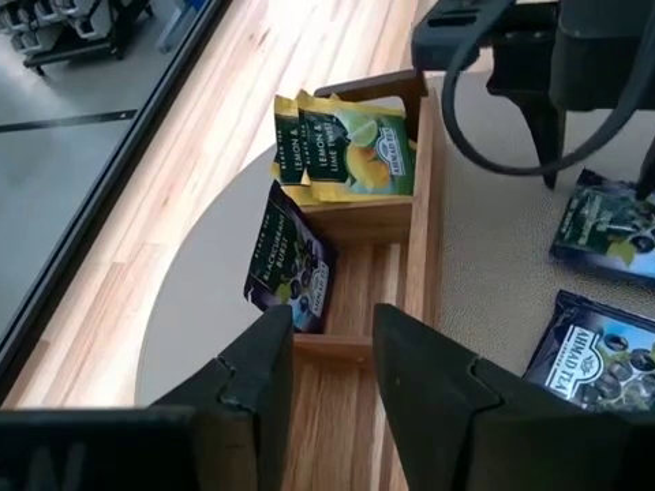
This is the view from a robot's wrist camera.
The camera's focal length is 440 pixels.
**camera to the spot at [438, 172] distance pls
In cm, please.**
26.8 centimeters.

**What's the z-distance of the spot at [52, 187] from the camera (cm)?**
210.4 centimeters.

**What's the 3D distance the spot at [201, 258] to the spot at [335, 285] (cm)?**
11.8 centimeters.

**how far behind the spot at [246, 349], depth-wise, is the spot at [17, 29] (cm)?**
252.9 centimeters.

